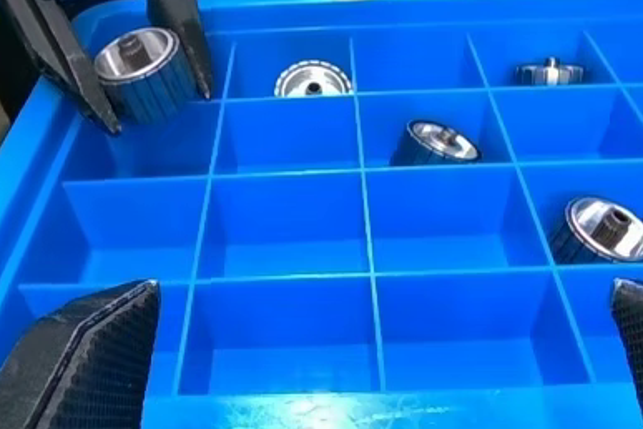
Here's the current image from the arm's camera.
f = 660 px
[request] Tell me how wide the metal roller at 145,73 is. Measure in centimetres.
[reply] approx. 3.0 centimetres
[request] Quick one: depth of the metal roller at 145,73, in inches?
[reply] approx. 9.1 inches
